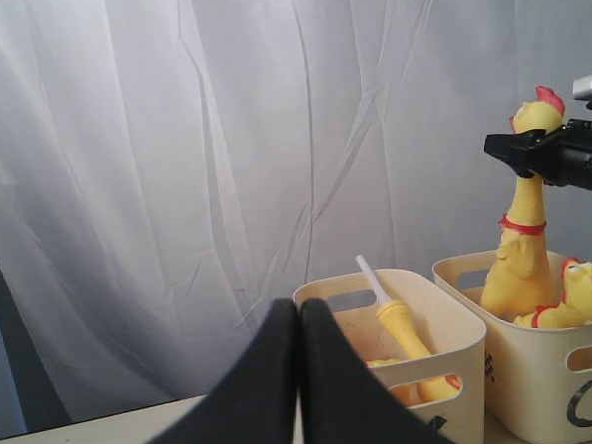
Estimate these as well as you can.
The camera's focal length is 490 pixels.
From the lens, point (538, 251) is about 22.5 in away.
The camera's distance to point (503, 120) is greater than its distance to point (188, 13) by 4.4 in.
Point (384, 57) sits 31.9 in from the camera.
